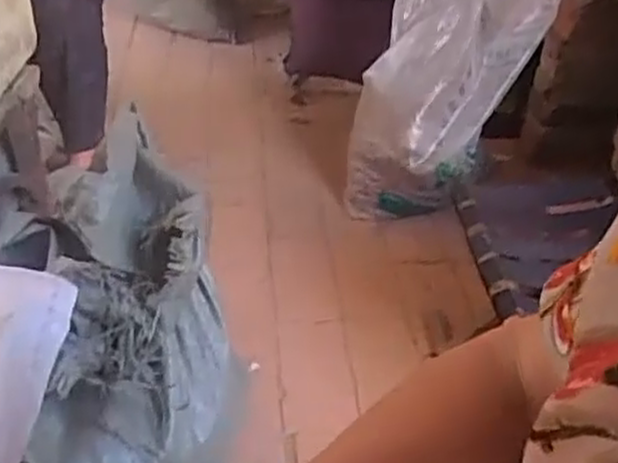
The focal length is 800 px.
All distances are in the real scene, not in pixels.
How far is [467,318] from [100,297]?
781 mm

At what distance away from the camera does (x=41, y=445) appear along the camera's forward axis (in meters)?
0.802

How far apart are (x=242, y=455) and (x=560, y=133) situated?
1.035m

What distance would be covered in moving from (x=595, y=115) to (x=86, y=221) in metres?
1.308

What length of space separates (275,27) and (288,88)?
1.579ft

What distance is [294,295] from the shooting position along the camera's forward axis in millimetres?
1421

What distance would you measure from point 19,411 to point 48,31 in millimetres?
961

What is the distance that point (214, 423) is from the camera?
927 mm

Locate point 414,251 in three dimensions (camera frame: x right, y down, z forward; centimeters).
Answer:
(20.3, 3.8, 153.9)

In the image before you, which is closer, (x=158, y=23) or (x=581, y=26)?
(x=581, y=26)

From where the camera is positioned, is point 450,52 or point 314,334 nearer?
point 314,334

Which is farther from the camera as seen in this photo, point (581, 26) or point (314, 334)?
point (581, 26)

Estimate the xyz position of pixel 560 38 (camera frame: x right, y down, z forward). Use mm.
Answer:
(508, -390, 1596)

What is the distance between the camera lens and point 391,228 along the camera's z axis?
160.2 centimetres

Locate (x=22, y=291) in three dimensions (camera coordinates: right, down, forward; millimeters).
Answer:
(-205, 43, 583)

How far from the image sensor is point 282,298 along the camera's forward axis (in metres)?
1.404

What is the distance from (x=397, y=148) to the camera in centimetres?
158.8

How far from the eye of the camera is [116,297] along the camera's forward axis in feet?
2.466

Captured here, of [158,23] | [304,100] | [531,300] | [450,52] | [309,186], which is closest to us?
[531,300]

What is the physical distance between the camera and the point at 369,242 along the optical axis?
61.93 inches

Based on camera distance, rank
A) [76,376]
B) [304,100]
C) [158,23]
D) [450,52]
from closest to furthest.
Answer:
[76,376] → [450,52] → [304,100] → [158,23]

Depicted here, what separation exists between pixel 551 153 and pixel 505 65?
10.48 inches

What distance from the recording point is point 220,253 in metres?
1.680
